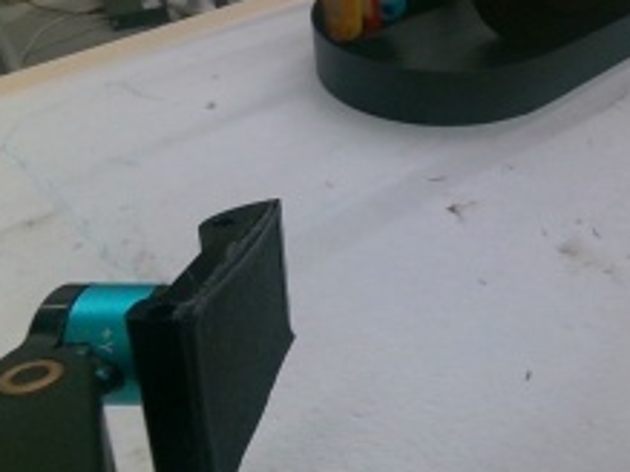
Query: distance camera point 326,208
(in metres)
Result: 0.27 metres
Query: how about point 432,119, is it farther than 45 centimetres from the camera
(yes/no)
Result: no
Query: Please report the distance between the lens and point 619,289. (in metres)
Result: 0.21 metres
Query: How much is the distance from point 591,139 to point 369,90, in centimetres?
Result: 11 centimetres
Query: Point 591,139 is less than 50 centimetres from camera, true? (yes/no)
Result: yes
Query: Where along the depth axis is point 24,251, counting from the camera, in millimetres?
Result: 272 millimetres
